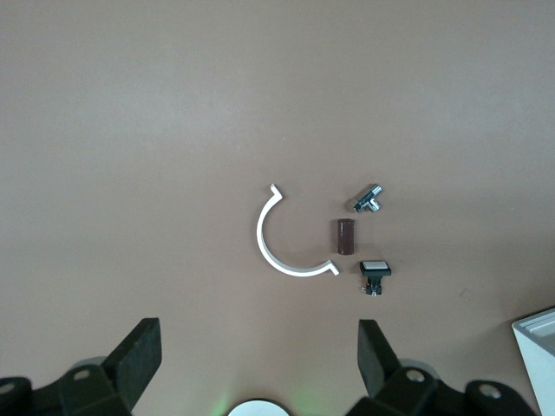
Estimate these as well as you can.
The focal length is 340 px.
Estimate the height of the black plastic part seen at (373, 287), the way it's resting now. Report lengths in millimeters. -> Its top is 31 millimeters up.
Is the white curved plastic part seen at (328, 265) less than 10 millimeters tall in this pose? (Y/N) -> N
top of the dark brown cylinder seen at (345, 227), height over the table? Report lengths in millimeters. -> Its top is 25 millimeters up.
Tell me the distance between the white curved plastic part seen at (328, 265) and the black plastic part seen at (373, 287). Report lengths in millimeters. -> Roughly 94 millimeters.
